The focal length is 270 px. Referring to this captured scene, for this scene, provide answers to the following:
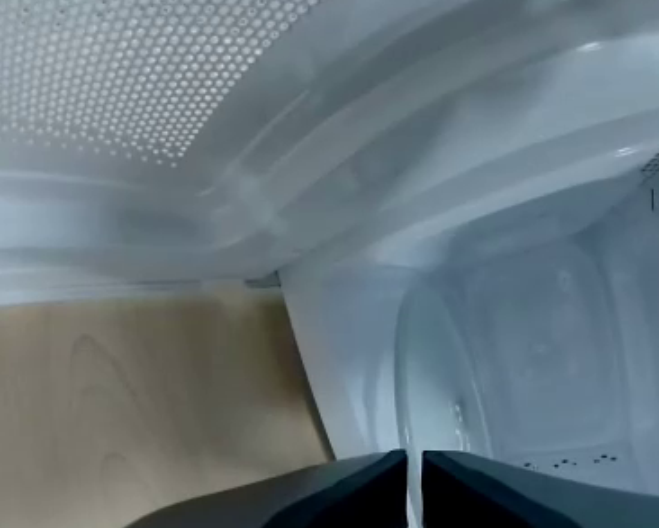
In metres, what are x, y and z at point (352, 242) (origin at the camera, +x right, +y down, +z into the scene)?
(0.009, -0.009, 0.115)

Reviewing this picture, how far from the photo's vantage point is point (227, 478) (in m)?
0.12

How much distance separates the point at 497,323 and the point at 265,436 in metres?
0.29

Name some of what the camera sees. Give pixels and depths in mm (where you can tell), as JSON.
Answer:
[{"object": "open door", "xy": [107, 42]}, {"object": "turntable plate", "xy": [440, 391], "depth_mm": 204}]

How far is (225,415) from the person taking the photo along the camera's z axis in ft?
0.43

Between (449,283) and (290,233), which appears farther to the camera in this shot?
(449,283)

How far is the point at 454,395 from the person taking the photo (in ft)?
0.71

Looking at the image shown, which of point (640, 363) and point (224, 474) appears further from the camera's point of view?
point (640, 363)

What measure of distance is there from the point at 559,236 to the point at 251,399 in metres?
0.33

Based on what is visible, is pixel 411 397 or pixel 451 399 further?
pixel 451 399

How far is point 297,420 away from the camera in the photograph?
157 mm

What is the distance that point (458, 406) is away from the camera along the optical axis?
0.710ft

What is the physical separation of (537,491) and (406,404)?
0.425ft

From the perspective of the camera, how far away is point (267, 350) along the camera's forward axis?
6.46 inches

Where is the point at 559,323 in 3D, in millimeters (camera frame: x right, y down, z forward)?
(266, 61, 239)

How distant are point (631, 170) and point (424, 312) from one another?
0.614 feet

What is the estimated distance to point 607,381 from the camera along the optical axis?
189mm

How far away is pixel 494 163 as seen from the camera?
7.3 cm
